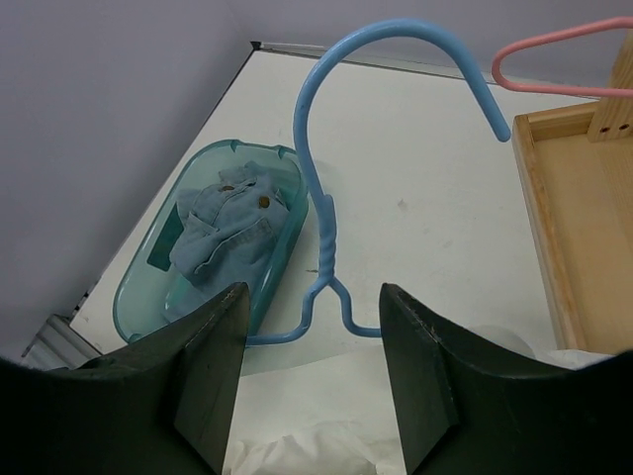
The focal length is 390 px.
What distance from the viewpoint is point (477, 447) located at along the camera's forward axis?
0.062 m

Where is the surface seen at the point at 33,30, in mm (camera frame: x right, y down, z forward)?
(-425, -311, 582)

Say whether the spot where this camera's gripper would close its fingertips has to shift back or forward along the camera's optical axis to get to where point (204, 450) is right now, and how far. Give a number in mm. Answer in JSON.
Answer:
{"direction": "back", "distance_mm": 56}

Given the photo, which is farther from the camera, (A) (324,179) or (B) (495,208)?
(A) (324,179)

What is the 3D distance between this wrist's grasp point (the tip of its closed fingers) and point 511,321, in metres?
0.430

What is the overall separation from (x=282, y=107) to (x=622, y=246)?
60.9 cm

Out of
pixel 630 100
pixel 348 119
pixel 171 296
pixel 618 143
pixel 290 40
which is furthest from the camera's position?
pixel 290 40

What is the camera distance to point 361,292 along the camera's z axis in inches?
22.37

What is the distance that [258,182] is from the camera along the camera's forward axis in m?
0.619

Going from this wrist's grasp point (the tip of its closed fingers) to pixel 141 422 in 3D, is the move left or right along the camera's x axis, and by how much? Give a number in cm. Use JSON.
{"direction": "left", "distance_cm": 2.5}

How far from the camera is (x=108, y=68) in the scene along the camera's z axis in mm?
690

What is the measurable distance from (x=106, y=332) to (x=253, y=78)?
1.955 feet

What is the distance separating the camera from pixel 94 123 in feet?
2.301

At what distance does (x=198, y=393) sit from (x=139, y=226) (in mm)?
767

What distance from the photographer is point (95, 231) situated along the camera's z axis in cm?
77.2

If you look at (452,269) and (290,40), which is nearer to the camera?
(452,269)

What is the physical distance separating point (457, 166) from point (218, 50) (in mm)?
605

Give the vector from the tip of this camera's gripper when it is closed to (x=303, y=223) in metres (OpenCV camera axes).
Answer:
(-0.016, -0.040, 0.490)

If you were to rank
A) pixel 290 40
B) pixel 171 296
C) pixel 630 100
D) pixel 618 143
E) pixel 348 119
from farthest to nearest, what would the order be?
pixel 290 40
pixel 348 119
pixel 171 296
pixel 618 143
pixel 630 100

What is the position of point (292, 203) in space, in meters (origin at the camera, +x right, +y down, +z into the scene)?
(-0.036, -0.052, 0.622)

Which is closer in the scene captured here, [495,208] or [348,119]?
[495,208]

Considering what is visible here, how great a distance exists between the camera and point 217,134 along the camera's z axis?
2.671ft

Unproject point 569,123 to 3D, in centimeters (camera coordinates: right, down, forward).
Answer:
(35.4, -15.7, 53.6)

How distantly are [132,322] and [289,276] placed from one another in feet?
0.826

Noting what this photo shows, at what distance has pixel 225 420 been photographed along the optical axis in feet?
0.373

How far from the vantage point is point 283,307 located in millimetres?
599

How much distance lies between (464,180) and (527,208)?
98 millimetres
